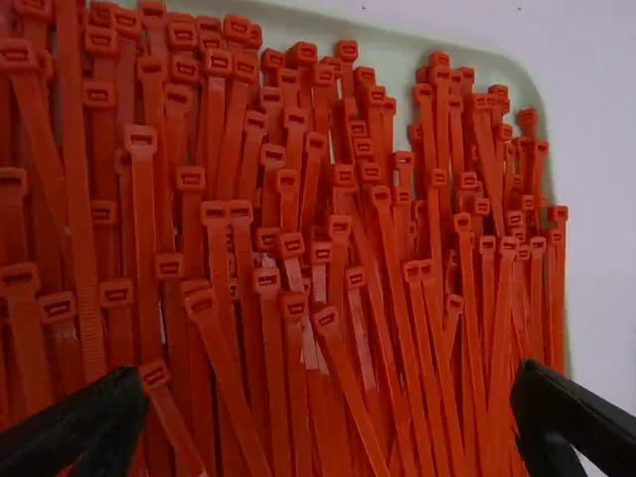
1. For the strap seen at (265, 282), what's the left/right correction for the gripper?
The TCP must translate sideways to align with the strap seen at (265, 282), by 2.1 cm to the left.
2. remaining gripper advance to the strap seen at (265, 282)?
For the fingertips to be even with the strap seen at (265, 282), the arm must advance 4.4 cm.
